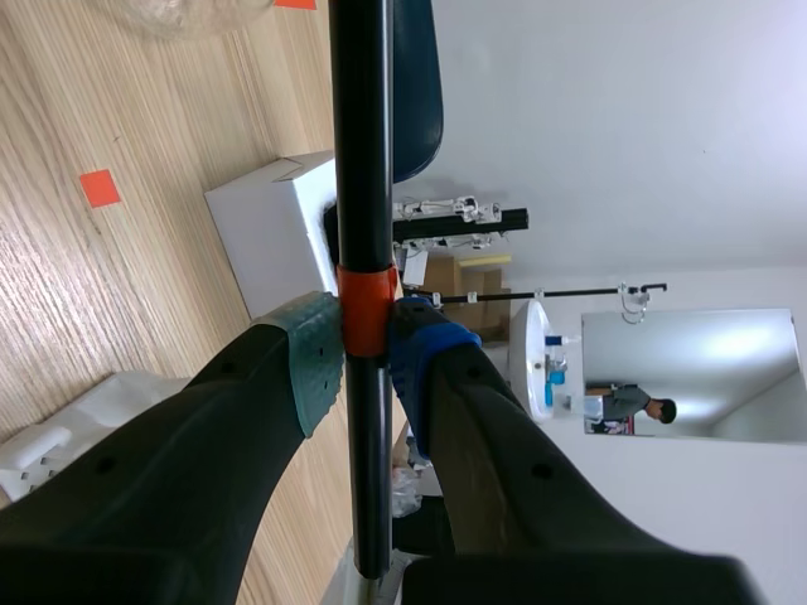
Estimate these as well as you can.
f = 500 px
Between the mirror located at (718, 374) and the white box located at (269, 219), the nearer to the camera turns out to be the white box.
